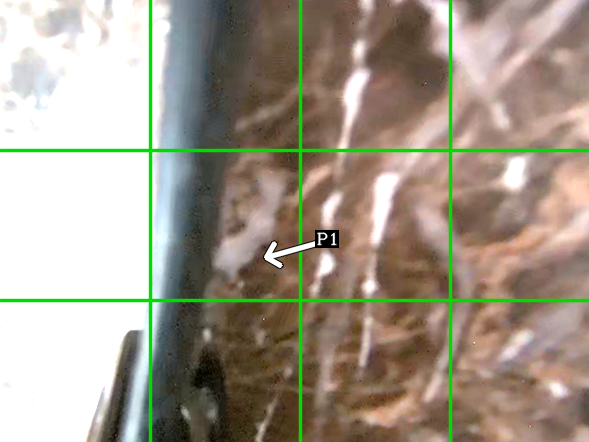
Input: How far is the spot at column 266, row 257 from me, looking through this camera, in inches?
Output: 2.8
